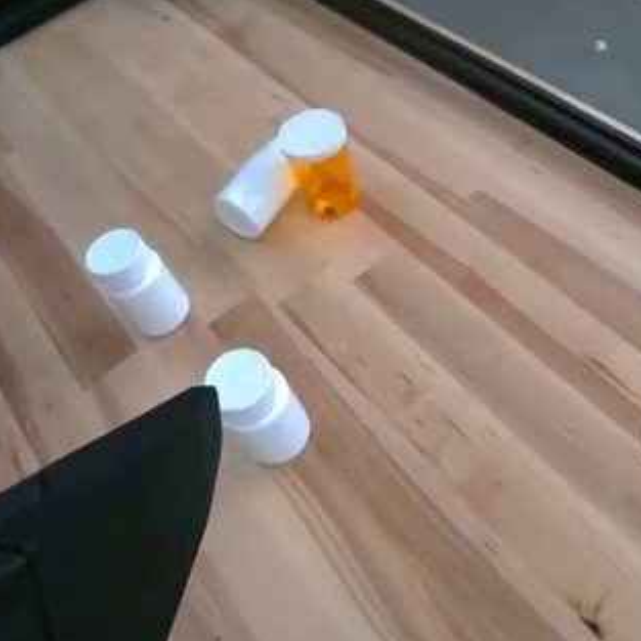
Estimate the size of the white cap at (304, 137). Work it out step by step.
Real span ≈ 4.3 cm
Edge pixels: (282, 145), (344, 125)
Span in pixels = sqrt((344 - 282)^2 + (145 - 125)^2) = 65 px
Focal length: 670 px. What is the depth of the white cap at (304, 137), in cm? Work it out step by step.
Depth = focal length * real span / span in pixels = 670 * 4.3 / 65 = 44.3 cm
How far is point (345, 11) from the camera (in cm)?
61.5
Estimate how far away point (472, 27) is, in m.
1.976
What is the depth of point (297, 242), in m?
0.472
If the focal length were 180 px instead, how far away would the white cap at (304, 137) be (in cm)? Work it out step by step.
Depth = focal length * real span / span in pixels = 180 * 4.3 / 65 = 11.9 cm
